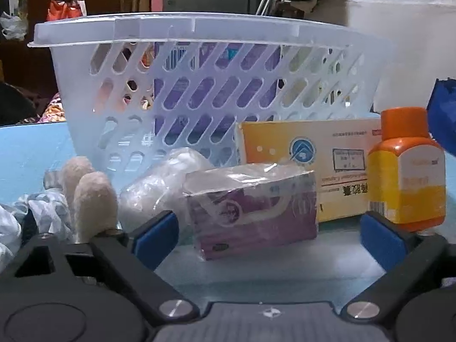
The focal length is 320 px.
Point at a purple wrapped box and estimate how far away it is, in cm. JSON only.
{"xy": [254, 211], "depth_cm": 14.1}
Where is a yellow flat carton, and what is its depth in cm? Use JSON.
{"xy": [311, 151], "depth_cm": 20.9}
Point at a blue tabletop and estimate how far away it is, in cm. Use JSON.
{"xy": [4, 155], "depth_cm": 24.9}
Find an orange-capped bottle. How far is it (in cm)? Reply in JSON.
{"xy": [407, 168], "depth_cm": 17.6}
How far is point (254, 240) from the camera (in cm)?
14.2
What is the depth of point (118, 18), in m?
0.158
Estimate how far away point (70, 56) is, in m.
0.166
